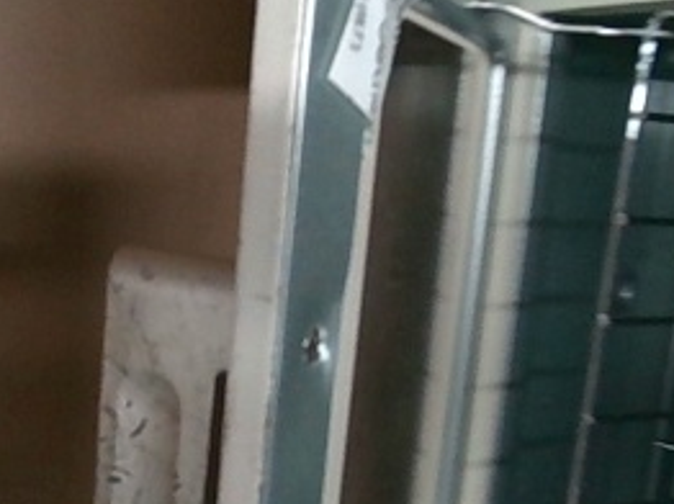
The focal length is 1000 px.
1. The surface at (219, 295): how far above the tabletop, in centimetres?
It's 12.9 centimeters up.
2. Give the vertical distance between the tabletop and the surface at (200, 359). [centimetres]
It's 12.7 centimeters up.
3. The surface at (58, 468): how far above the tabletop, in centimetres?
It's 0.0 centimeters up.
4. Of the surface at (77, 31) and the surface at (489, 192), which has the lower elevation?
It's the surface at (77, 31).
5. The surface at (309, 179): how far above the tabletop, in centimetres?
It's 14.7 centimeters up.
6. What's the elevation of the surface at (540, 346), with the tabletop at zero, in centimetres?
Its height is 4.2 centimeters.
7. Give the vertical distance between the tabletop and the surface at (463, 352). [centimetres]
It's 4.3 centimeters up.
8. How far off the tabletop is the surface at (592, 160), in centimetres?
Its height is 4.3 centimeters.
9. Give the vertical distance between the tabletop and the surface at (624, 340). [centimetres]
Its height is 4.0 centimeters.
